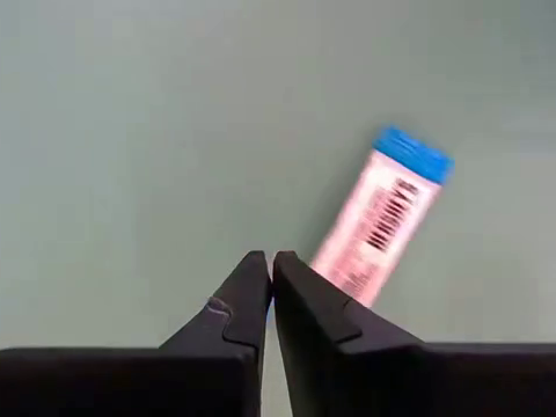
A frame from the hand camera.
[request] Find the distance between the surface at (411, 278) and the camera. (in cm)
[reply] roughly 17.4 cm
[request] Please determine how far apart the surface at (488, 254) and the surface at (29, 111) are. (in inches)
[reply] roughly 8.7 in
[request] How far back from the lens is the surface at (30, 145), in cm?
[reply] roughly 17.0 cm
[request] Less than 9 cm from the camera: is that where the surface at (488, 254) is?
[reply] no
